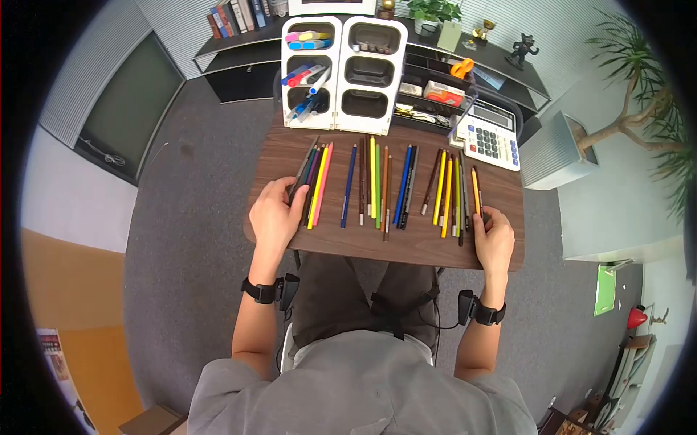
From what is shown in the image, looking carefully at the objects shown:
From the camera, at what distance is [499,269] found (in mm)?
329

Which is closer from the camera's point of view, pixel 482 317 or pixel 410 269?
pixel 482 317

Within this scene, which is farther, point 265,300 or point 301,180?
point 301,180

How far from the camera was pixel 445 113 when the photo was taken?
0.422 meters

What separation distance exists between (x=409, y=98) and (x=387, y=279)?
18.76 inches

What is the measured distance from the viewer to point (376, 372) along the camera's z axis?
0.880 feet

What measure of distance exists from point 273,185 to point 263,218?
6.1 cm

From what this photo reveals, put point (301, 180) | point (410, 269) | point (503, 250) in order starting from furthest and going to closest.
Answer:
point (410, 269), point (301, 180), point (503, 250)

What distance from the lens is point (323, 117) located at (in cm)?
38.8

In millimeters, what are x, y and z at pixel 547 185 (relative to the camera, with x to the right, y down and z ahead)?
(1376, -324, 1197)

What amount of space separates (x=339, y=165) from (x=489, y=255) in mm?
318

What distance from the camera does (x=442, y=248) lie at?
0.393 m

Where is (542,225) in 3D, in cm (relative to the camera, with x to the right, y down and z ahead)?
(134.9, -3.2, 125.7)

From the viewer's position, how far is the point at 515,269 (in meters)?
0.405

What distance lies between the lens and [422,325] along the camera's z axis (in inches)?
20.63

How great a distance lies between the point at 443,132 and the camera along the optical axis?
0.437 m

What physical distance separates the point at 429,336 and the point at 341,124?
21.31 inches

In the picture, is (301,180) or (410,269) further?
(410,269)

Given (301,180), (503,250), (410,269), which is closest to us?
(503,250)

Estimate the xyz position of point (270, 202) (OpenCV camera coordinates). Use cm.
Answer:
(-14.2, -4.1, 32.4)

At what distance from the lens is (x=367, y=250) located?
0.383m

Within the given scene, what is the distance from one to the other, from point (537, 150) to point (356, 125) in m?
1.421

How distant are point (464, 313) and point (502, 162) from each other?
336 millimetres
